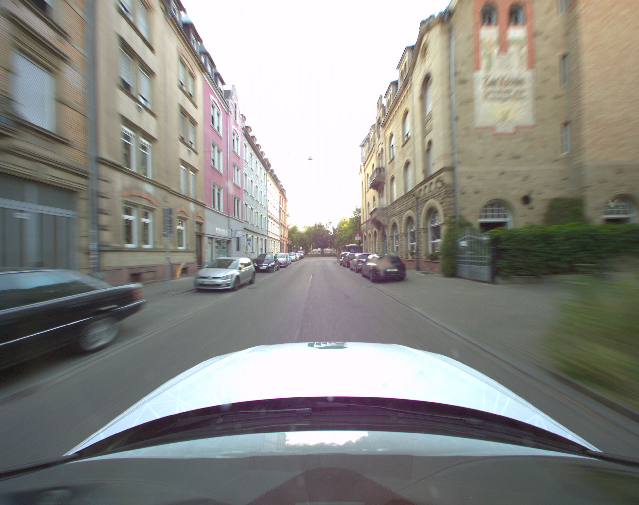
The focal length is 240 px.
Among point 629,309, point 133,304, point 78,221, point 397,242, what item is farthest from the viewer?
point 397,242

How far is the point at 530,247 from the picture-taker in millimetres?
8795

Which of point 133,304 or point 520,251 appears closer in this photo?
point 133,304

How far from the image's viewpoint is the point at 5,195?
6.63 meters

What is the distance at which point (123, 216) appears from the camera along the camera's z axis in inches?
401

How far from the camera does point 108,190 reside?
949cm

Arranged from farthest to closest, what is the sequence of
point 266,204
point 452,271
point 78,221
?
point 266,204 > point 452,271 > point 78,221

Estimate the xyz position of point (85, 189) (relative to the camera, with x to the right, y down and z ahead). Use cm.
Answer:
(-867, -223, 869)

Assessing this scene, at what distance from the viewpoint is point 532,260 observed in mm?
8839

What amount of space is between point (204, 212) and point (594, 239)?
21193 millimetres

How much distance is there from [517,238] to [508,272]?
1289 millimetres

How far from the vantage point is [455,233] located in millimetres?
11578

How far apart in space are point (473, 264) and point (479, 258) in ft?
5.54

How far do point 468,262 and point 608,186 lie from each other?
7.90m

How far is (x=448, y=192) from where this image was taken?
1199 centimetres

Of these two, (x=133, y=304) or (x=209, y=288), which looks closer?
(x=133, y=304)

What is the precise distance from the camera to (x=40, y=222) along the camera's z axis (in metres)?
7.50

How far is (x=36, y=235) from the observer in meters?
7.30

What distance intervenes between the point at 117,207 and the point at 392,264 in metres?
12.3

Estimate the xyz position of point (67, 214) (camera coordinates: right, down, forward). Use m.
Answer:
(-8.86, -1.23, 8.28)

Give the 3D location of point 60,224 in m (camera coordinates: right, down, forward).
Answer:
(-9.53, -0.96, 8.66)

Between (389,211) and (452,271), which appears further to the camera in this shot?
(389,211)

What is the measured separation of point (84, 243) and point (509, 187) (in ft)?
61.1
